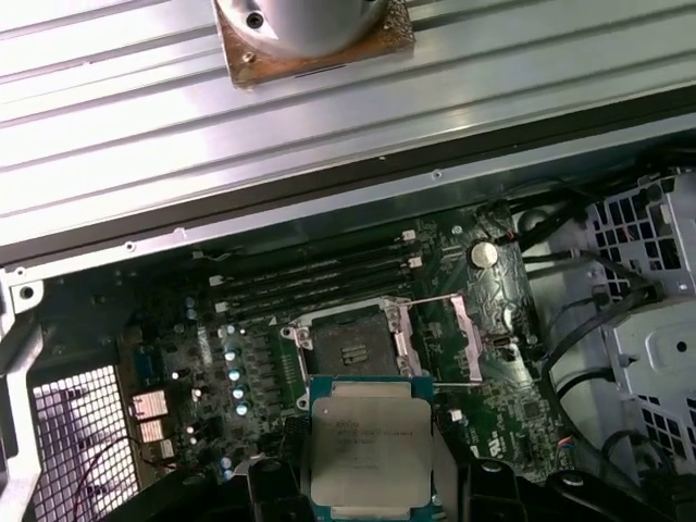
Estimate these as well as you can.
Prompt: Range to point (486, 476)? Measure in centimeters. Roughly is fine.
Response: about 11 cm

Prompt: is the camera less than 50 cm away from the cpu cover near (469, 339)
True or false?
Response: true

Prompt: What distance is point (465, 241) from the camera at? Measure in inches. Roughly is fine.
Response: about 13 in

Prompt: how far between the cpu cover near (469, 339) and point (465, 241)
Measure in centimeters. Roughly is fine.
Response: about 7 cm

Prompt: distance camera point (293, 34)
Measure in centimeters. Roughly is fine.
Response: about 33 cm

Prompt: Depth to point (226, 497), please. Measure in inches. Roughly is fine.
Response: about 4 in

